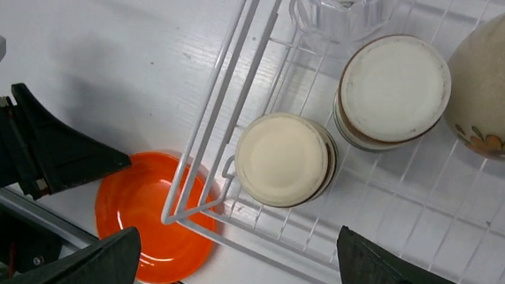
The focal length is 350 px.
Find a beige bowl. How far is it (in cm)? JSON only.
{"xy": [485, 113], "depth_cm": 22.7}
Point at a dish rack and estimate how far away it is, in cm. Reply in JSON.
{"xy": [443, 206], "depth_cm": 33.2}
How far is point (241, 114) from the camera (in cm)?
37.4
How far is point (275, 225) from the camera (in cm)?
37.7
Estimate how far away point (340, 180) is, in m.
0.354
